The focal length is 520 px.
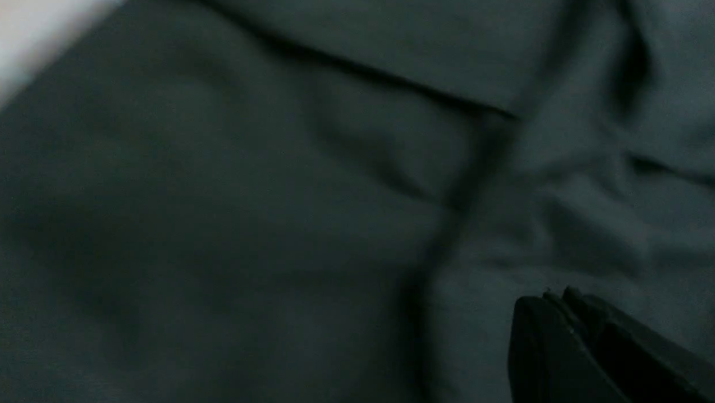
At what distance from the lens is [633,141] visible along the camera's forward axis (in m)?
0.256

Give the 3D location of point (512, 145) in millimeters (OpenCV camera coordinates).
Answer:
(73, -26, 245)

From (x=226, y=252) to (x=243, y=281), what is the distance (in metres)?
0.014

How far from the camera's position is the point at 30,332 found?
205mm

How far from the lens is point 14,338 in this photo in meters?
0.203

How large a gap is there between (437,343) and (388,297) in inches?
1.18

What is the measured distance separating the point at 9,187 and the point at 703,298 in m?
0.320

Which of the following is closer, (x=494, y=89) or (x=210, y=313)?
(x=210, y=313)

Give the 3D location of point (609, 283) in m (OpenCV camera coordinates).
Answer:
(0.120, 0.039, 0.247)

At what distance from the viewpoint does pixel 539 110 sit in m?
0.250

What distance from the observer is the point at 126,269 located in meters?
0.211

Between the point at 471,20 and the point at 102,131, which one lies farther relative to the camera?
the point at 471,20

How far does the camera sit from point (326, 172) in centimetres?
23.0

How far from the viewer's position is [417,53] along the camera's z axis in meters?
0.244

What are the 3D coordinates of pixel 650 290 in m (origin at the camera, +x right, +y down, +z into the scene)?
(0.142, 0.043, 0.251)

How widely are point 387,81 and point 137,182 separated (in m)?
0.118

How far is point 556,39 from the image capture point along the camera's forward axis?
25.7 cm

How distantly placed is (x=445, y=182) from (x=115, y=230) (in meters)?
0.143

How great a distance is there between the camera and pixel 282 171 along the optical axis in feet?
0.746

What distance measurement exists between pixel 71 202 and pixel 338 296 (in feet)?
0.379

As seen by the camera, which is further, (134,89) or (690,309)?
(690,309)
